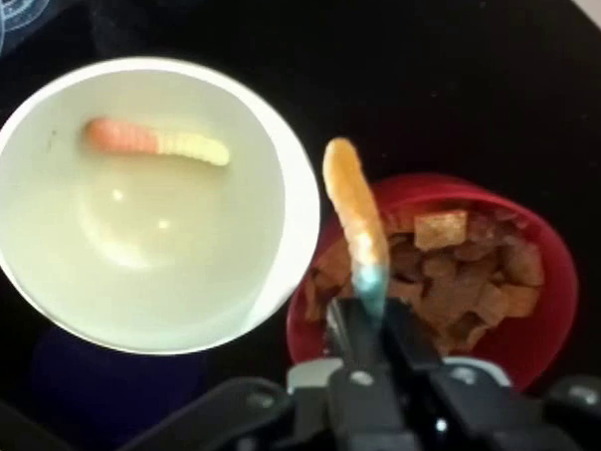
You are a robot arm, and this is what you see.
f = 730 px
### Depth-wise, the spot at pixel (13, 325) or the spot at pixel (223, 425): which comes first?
The spot at pixel (223, 425)

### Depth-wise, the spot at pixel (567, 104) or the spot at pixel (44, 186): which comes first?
The spot at pixel (44, 186)

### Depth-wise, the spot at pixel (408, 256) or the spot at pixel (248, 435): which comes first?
The spot at pixel (248, 435)

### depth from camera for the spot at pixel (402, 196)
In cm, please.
28.3 cm

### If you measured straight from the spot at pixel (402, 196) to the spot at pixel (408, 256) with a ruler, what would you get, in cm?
4.0 cm

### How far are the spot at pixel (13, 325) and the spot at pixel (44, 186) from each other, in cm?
10.4 cm

